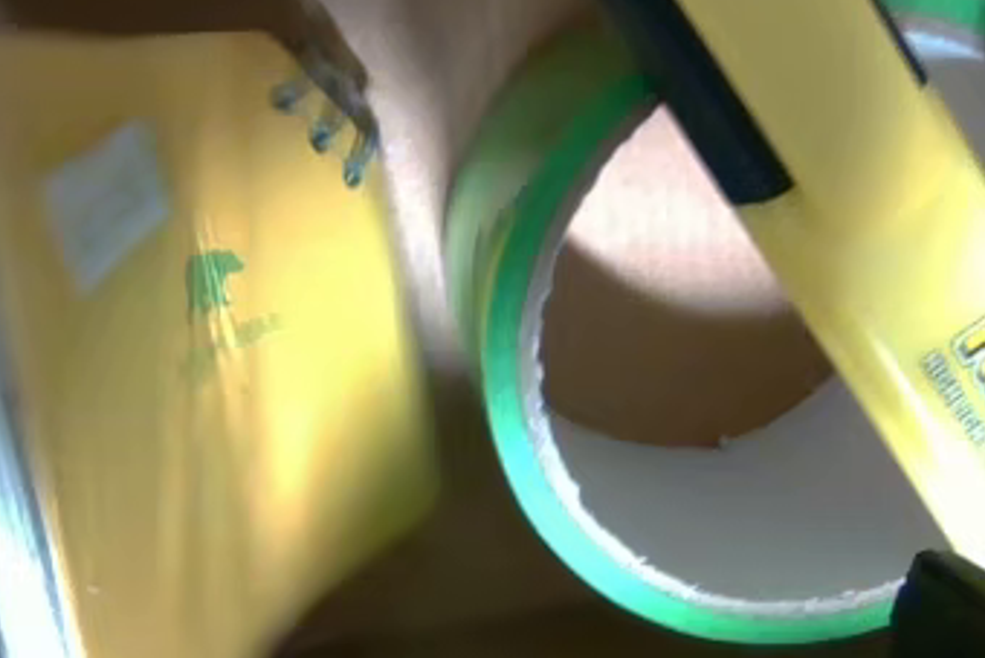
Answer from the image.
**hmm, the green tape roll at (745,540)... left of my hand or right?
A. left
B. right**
B.

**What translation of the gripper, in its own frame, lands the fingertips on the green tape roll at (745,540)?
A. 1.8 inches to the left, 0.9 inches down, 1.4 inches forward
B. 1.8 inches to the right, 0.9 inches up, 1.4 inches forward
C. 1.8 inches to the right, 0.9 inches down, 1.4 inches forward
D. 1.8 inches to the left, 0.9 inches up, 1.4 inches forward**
C.

